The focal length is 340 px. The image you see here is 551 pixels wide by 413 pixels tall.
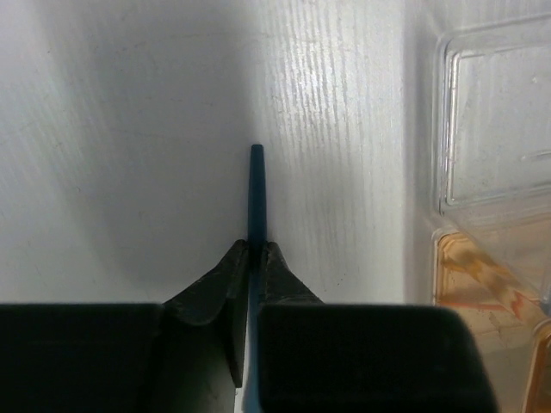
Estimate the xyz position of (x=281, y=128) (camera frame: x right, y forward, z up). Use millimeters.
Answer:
(5, 130, 31)

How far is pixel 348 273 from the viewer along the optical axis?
6.27 inches

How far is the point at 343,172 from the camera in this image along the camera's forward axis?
0.457ft

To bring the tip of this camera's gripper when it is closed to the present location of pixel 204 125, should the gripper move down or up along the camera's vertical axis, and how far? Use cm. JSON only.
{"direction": "up", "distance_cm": 4.9}

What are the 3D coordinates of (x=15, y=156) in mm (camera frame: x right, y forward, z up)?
(-96, 127, 20)

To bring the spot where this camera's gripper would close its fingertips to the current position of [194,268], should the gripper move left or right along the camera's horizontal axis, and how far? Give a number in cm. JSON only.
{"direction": "left", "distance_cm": 2.8}

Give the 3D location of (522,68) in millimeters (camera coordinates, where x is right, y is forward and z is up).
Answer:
(97, 128, 54)

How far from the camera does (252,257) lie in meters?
0.116

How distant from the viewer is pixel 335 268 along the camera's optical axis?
15.8 centimetres

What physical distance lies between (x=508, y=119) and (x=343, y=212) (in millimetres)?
76

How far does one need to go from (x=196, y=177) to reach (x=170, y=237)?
30 mm

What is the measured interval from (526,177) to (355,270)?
0.277ft

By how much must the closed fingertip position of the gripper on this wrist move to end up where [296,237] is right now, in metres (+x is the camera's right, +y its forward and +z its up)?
(0.018, 0.000, 0.004)

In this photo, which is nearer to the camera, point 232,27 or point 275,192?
point 232,27

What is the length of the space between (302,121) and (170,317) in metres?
0.105

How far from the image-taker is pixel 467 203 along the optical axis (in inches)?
5.84

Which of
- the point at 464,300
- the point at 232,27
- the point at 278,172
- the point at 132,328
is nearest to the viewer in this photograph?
the point at 132,328

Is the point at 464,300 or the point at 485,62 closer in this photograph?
the point at 485,62

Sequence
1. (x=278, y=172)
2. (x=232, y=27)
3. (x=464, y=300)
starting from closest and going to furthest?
(x=232, y=27) → (x=278, y=172) → (x=464, y=300)

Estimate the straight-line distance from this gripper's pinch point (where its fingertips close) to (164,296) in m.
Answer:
0.050

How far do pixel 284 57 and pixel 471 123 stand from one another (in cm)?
8.0

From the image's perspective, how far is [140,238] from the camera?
0.144m

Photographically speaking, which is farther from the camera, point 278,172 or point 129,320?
point 278,172

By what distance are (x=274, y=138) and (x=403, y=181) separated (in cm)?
5.8

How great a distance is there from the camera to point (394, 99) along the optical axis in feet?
0.423

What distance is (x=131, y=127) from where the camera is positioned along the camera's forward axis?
126 mm

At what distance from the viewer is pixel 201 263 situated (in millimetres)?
151
